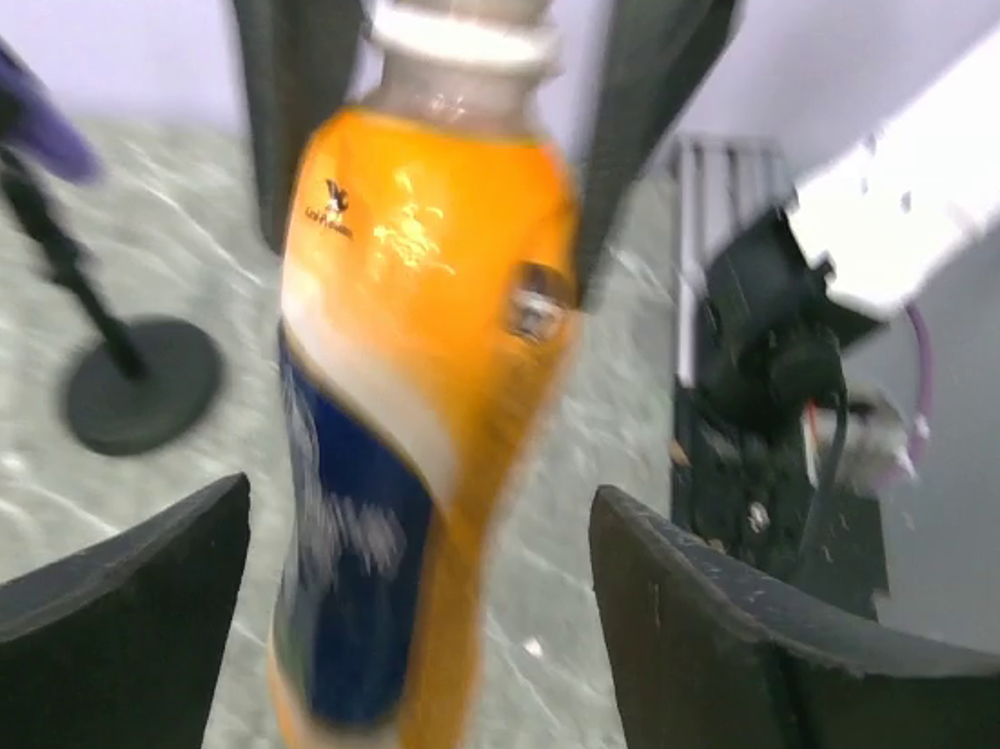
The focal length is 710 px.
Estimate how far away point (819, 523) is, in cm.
42.8
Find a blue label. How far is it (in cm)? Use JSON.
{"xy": [347, 604], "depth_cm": 15.1}
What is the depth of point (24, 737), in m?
0.074
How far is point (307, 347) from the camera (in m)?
0.122
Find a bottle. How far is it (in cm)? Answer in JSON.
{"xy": [432, 318], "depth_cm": 11.2}
